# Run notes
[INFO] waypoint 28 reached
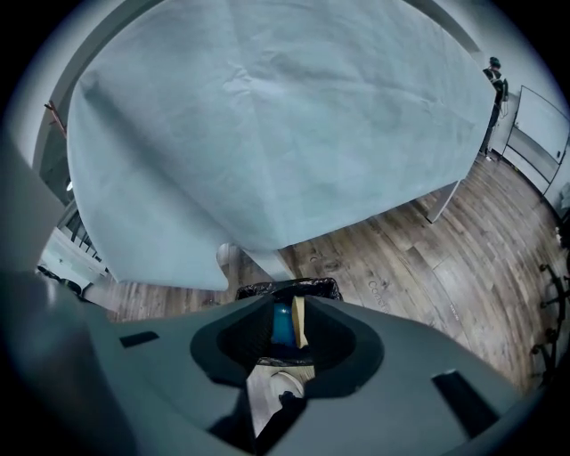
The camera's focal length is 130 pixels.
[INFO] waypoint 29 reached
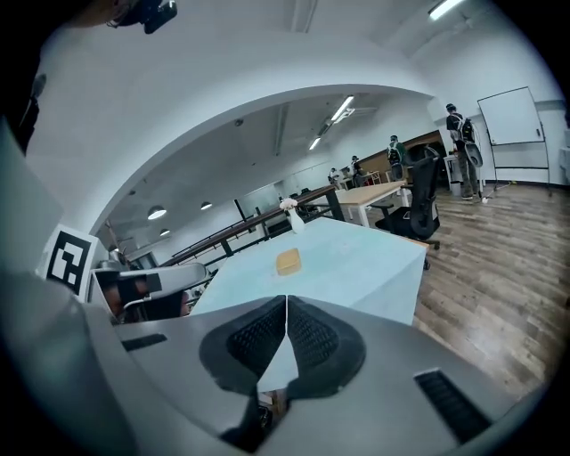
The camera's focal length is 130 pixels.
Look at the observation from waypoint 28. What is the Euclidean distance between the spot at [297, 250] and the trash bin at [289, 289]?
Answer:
40.8 centimetres
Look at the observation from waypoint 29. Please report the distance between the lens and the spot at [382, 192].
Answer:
125.7 centimetres
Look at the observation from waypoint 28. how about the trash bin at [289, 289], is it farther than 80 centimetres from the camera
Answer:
nope
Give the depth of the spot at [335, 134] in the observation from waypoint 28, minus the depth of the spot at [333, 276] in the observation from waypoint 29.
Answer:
-31.2 centimetres
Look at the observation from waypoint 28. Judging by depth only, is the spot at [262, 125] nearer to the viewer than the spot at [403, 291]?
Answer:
yep
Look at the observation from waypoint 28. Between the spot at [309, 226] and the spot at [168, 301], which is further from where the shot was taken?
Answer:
the spot at [168, 301]
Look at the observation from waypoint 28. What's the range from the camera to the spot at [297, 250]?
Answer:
73.2 centimetres
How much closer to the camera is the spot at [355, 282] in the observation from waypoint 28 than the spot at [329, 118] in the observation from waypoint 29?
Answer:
280.8 centimetres
